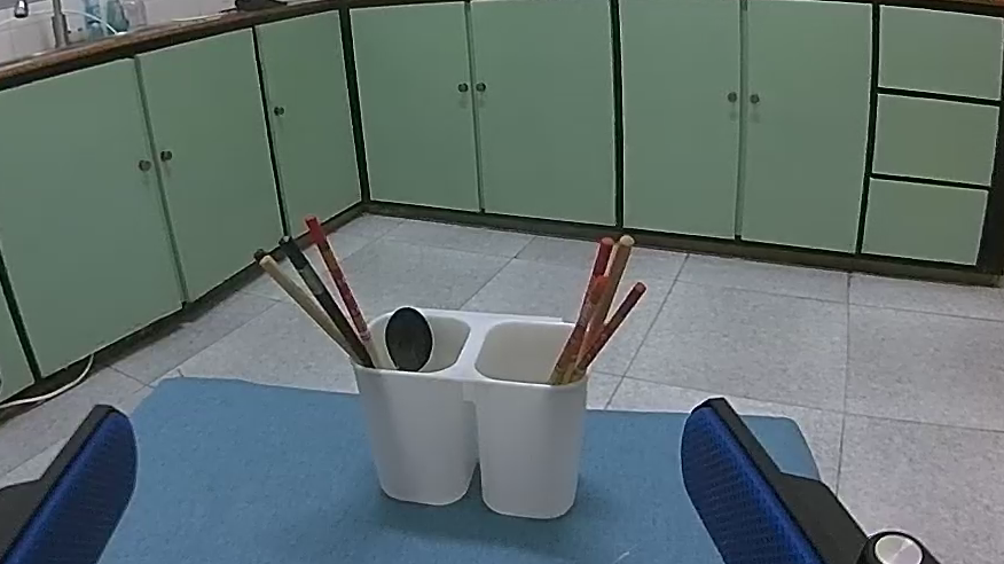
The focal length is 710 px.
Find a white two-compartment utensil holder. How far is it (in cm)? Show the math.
Pixel: (480, 408)
Opposite edges: (363, 404), (582, 421)
Size in pixels = √((582 - 363)² + (421 - 404)²) = 220 px
Real size ≈ 14.1 cm
Distance = focal length × real size / size in pixels = 710 × 14.1 / 220 = 45.5 cm
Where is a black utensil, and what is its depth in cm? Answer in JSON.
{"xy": [405, 336], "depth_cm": 47.9}
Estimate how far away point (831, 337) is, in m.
1.429
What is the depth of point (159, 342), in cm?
178.0
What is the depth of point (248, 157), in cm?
202.0
